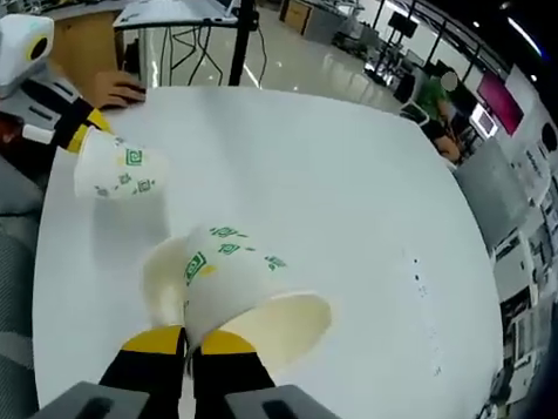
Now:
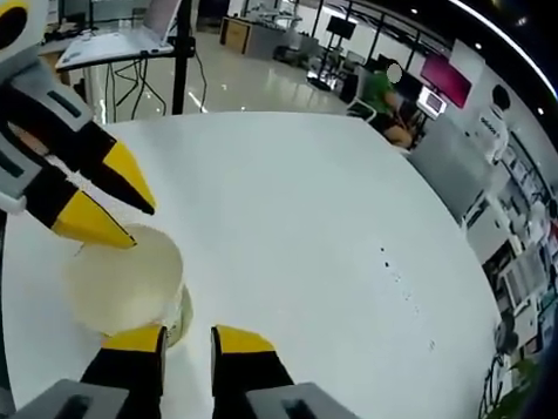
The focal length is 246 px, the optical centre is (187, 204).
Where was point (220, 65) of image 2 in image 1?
[278, 42]
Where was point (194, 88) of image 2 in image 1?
[250, 62]
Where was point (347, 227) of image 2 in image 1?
[385, 230]
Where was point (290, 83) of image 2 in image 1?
[345, 72]
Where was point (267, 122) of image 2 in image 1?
[323, 109]
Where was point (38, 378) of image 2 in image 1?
[60, 332]
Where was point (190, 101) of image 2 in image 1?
[246, 74]
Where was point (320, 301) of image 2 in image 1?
[346, 300]
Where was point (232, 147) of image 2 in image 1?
[286, 128]
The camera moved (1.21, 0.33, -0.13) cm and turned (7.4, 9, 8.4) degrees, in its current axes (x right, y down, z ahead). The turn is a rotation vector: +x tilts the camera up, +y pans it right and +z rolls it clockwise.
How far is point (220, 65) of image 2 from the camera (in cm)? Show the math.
In image 1: (278, 42)
Lens distortion: too large to triangulate
Depth ≈ 322.3 cm
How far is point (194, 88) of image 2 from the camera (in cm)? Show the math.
In image 1: (250, 62)
Lens distortion: too large to triangulate
Depth ≈ 246.2 cm
